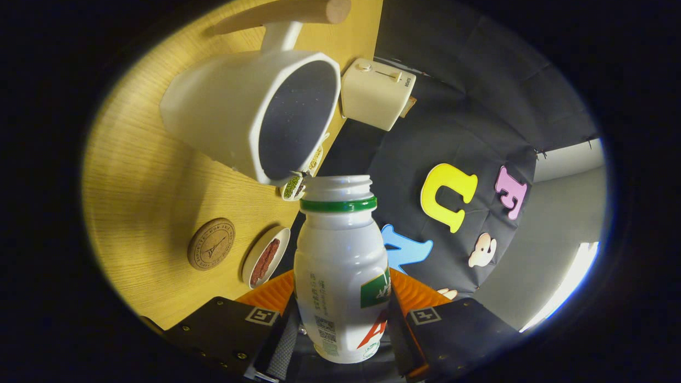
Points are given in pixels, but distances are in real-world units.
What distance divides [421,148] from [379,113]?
0.34m

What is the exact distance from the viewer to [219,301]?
6.2 centimetres

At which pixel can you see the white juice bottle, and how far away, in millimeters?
(342, 272), 77 millimeters

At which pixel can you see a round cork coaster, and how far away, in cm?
[211, 244], 16.8 cm

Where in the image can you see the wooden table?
[138,184]

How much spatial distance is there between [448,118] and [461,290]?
102.2 cm

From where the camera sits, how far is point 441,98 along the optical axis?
630mm

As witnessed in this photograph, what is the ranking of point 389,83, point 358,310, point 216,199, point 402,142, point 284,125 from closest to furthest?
point 358,310, point 284,125, point 216,199, point 389,83, point 402,142

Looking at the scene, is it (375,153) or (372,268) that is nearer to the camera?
(372,268)

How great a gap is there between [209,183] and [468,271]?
1067 millimetres

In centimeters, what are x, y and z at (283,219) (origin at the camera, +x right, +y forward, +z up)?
(-15.4, 46.1, -8.5)

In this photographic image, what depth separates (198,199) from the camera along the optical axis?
0.430ft

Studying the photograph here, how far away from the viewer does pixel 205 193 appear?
140 millimetres

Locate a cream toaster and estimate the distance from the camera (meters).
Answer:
(377, 94), 0.330 meters

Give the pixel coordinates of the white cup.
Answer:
(249, 113)

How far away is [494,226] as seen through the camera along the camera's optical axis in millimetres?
649

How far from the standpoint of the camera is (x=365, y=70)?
0.30 m

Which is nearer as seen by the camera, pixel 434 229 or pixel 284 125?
pixel 284 125

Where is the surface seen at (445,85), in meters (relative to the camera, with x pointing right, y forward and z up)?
(0.505, 0.617, 0.603)

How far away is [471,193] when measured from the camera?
0.65 m

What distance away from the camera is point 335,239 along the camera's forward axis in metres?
0.08

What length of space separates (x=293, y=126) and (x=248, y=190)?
0.520ft
